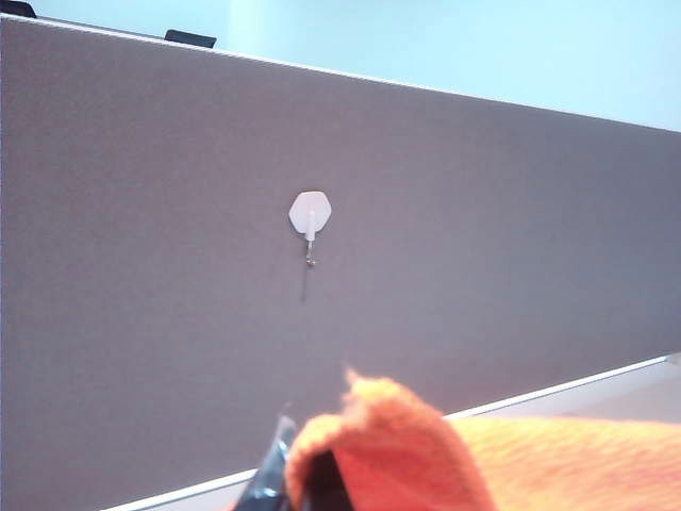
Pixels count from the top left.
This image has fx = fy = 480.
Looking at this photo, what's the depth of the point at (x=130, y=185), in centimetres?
27.0 centimetres.

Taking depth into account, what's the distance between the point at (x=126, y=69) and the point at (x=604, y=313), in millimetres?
574 millimetres.

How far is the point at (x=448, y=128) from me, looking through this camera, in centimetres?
36.1 centimetres.

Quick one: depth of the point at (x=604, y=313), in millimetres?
595 millimetres.

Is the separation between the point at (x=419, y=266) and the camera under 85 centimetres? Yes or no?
Yes.

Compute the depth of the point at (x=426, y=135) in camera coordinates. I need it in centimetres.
35.4 centimetres.

